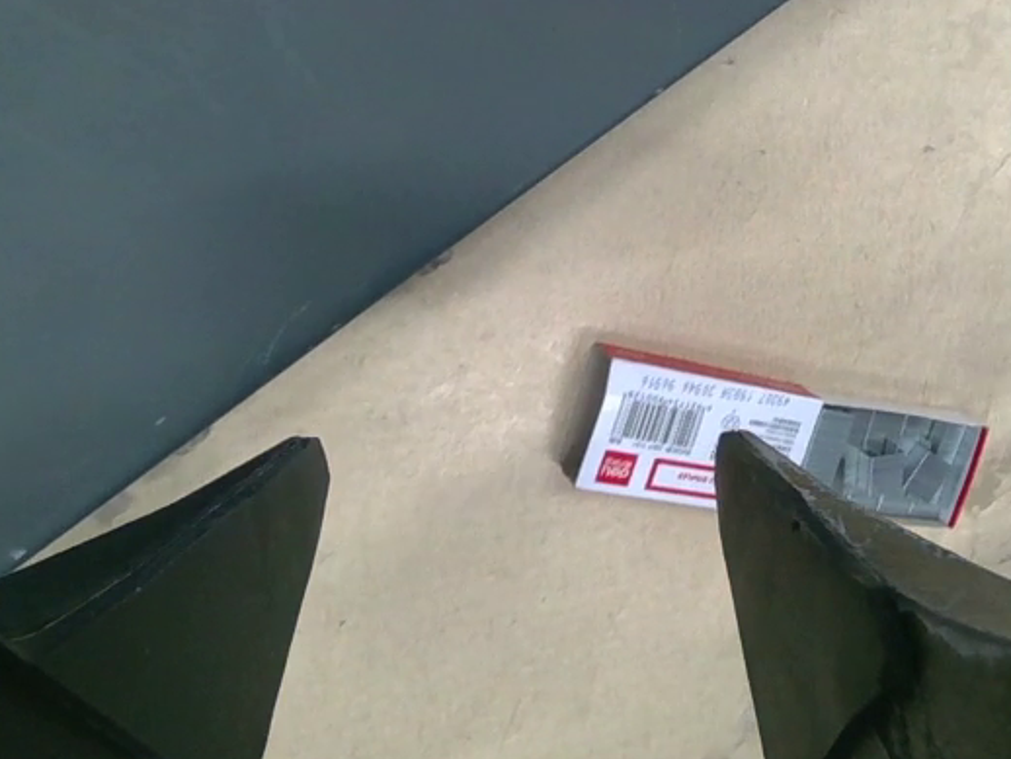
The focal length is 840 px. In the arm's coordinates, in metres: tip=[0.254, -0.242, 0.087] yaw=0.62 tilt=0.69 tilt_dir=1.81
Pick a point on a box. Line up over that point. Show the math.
Box: pixel (894, 457)
Spot straight below the gripper: (447, 346)
Gap right in the image ~ 0.134 m
Gap up in the image ~ -0.041 m
Image right, in the arm's axes = (cos(yaw), sin(yaw)) = (cos(0.62), sin(0.62)) = (0.814, 0.581)
Image up, in the arm's axes = (-sin(yaw), cos(yaw)) = (-0.581, 0.814)
Move = gap right * image right + gap up * image up = 0.134 * (0.814, 0.581) + (-0.041) * (-0.581, 0.814) = (0.133, 0.044) m
Goal = tip + move = (0.254, -0.242) + (0.133, 0.044) = (0.387, -0.198) m
Length of the move = sqrt(0.133**2 + 0.044**2) = 0.140 m
Lined up already (within 0.02 m)? 0.140 >= 0.02, so no
